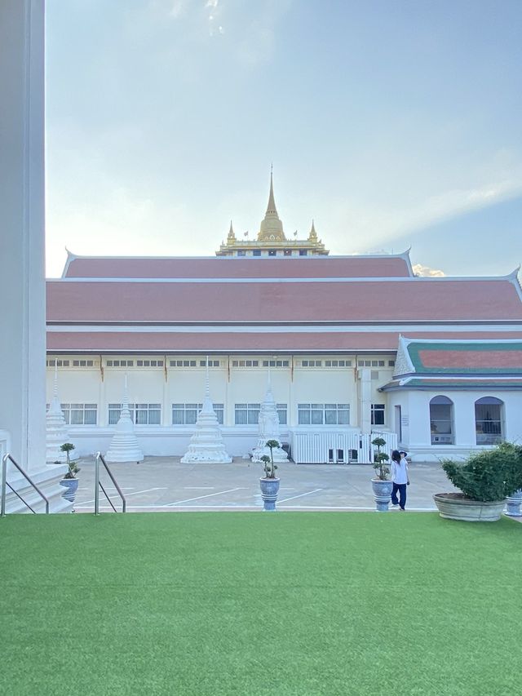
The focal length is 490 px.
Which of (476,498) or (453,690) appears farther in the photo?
(476,498)

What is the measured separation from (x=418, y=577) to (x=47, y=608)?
285cm

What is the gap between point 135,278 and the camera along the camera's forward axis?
2375 cm

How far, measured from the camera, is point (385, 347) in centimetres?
2056

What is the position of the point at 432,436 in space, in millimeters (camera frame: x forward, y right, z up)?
(20531, 7126, -3656)

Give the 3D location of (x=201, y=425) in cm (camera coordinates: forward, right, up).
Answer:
(1866, -226, -292)

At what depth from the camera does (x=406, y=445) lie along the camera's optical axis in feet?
60.1

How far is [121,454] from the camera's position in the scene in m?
18.7

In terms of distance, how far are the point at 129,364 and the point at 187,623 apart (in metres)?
18.5

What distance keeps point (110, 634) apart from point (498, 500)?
16.9ft

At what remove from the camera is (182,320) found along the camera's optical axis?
2197 cm

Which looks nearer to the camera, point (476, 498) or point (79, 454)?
point (476, 498)

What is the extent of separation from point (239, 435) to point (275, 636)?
17462mm

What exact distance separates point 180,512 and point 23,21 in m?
6.72

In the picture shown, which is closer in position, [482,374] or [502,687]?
[502,687]

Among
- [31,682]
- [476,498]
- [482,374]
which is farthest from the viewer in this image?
[482,374]

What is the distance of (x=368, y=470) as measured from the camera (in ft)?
53.9

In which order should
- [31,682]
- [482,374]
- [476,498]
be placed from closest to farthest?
[31,682]
[476,498]
[482,374]

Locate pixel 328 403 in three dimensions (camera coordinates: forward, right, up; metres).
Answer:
(20.95, 2.85, -2.35)

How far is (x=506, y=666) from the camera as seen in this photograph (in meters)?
2.73

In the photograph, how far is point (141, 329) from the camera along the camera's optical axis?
2170 centimetres

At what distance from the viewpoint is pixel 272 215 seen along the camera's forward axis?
44000 mm

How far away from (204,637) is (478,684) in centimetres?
152
